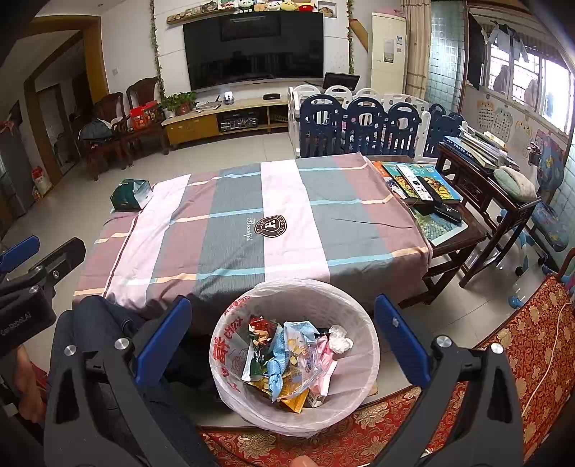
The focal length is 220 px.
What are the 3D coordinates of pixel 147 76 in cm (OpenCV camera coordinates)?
(-178.9, -203.2, 190.2)

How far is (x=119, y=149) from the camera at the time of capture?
2.02 metres

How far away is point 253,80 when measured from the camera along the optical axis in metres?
2.23

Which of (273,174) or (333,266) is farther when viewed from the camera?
(273,174)

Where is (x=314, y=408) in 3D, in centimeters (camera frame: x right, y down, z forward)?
(5.8, 34.1, 32.5)

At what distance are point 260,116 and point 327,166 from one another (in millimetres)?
1912

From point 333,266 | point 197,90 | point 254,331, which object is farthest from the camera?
point 197,90

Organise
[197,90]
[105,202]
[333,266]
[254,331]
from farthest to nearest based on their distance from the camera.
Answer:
1. [197,90]
2. [105,202]
3. [333,266]
4. [254,331]

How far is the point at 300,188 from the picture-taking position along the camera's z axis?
2.192 feet

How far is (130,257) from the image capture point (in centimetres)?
48.2

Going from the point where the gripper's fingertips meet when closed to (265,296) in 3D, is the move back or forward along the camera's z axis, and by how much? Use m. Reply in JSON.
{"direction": "forward", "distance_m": 0.275}

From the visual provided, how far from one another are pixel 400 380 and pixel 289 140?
7.545 feet

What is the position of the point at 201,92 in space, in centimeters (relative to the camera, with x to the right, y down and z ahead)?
(-104.7, -177.0, 222.2)

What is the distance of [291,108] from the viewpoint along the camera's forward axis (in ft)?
5.99

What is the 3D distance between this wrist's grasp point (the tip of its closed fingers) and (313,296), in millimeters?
297

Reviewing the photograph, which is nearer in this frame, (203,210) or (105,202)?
(203,210)

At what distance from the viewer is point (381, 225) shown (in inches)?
20.84

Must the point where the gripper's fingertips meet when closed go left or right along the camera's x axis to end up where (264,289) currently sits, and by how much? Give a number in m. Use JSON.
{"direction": "left", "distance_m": 0.039}

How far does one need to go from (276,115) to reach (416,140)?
5.084 ft

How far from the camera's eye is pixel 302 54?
2.06 metres

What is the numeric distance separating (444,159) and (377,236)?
0.79 m

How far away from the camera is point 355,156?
82.9 centimetres

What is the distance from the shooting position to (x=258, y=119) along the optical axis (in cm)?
229.0

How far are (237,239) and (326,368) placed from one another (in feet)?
1.14

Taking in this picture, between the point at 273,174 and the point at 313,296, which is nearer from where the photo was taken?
the point at 313,296

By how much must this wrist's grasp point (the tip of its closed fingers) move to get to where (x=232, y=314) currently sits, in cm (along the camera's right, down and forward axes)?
(-9.6, 11.2, 24.4)

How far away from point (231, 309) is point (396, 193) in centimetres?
55.8
